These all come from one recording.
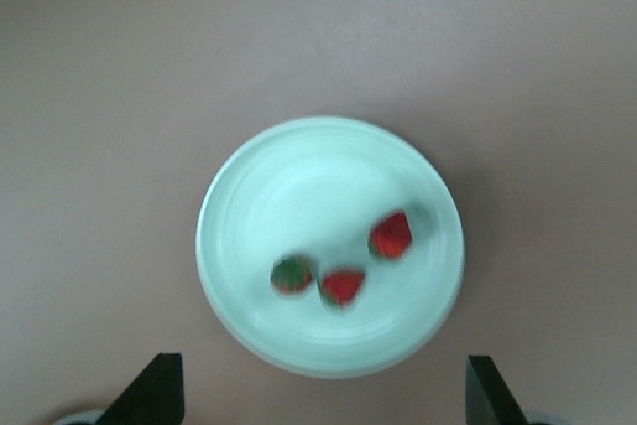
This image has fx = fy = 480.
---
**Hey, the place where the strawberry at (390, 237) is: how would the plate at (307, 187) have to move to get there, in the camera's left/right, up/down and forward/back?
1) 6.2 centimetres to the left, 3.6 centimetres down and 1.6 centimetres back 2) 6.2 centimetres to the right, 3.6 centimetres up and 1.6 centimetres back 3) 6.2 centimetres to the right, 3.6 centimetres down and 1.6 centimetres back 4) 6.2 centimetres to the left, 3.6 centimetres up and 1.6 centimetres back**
3) 6.2 centimetres to the right, 3.6 centimetres down and 1.6 centimetres back

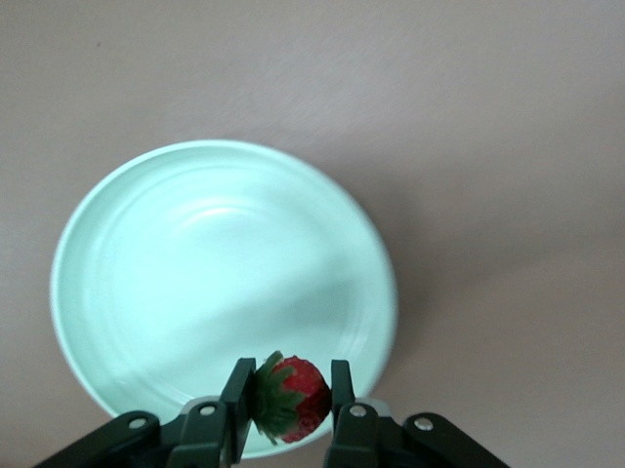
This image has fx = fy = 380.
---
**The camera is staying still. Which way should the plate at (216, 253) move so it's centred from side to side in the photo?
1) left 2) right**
2) right

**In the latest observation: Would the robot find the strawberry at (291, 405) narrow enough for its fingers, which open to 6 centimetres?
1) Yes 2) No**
1) Yes

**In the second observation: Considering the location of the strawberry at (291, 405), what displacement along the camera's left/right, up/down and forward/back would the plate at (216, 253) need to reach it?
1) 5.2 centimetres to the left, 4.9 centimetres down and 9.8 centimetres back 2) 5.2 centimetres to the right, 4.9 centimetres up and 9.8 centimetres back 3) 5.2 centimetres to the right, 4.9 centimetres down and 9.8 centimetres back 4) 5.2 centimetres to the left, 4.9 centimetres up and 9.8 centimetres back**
3) 5.2 centimetres to the right, 4.9 centimetres down and 9.8 centimetres back

